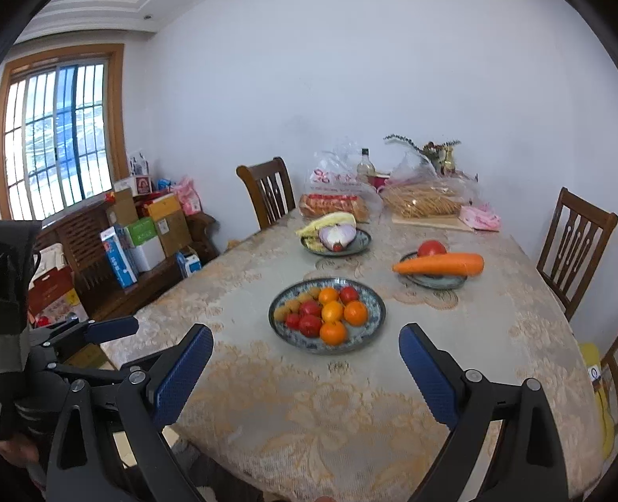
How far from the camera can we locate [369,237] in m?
0.592

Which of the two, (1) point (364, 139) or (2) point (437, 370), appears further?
(1) point (364, 139)

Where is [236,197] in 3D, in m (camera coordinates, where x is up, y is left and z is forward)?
(0.386, 0.523, 1.677)

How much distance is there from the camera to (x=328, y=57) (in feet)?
3.423

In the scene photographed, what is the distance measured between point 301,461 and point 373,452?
0.070m

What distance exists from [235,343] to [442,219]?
0.728 m

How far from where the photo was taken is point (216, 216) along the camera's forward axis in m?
1.818

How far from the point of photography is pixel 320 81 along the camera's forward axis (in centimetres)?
113.0

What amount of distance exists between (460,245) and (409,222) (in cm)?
19.3

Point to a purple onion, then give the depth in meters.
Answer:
[338, 235], 0.542 meters

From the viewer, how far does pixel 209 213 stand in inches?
72.17

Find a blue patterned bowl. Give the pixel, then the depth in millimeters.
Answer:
(370,328), 320 millimeters

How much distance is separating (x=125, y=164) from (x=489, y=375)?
2465mm

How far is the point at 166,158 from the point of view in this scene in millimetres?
1751

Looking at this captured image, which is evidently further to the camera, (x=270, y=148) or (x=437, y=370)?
(x=270, y=148)

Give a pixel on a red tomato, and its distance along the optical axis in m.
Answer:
[432, 248], 0.441 m

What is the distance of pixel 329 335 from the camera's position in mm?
295

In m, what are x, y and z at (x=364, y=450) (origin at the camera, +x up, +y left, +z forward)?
(-0.193, -0.054, 0.172)

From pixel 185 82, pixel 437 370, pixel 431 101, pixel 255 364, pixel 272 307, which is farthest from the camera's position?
pixel 185 82

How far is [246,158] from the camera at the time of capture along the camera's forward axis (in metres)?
1.512
